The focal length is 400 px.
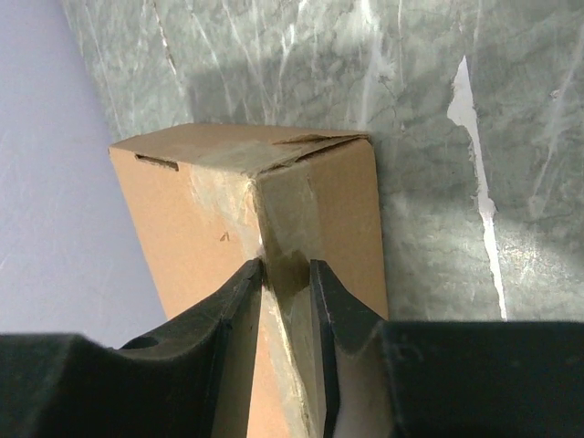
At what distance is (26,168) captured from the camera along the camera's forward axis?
499mm

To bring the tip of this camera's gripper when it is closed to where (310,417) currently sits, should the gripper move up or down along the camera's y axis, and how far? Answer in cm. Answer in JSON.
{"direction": "down", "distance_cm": 6.6}

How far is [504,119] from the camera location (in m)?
0.12

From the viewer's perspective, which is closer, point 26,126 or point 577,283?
point 577,283

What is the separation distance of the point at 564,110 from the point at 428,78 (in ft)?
0.14

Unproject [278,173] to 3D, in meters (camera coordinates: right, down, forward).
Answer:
(-0.004, -0.015, 0.131)

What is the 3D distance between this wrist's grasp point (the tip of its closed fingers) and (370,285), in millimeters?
48

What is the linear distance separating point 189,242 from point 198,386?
142mm

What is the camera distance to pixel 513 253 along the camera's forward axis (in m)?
0.13

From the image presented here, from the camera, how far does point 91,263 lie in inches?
21.45

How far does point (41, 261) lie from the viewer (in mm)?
513

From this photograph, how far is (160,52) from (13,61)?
12.09 inches

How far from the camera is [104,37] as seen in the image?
39.7 centimetres

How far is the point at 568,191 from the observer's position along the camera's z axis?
111 millimetres

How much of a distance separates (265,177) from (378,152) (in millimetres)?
58

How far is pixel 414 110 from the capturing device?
0.469ft

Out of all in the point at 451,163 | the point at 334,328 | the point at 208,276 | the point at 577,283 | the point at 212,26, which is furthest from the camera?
the point at 212,26

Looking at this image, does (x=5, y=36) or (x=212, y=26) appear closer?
(x=212, y=26)

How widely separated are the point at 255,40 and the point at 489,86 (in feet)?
0.41

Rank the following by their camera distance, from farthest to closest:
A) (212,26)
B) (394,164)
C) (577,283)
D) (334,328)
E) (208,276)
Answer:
(212,26), (208,276), (394,164), (577,283), (334,328)

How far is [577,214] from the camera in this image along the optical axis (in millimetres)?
112

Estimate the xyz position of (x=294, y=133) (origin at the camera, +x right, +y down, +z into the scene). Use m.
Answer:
(0.001, -0.040, 0.185)

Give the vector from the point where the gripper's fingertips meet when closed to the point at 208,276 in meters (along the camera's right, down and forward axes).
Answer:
(-0.039, 0.010, 0.046)

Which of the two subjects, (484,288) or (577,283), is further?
(484,288)

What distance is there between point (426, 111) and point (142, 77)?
0.29 metres

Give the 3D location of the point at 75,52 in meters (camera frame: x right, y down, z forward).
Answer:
(-0.284, -0.219, 0.522)

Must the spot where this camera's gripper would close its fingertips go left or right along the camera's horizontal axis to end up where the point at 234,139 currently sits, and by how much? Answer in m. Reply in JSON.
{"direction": "left", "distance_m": 0.027}
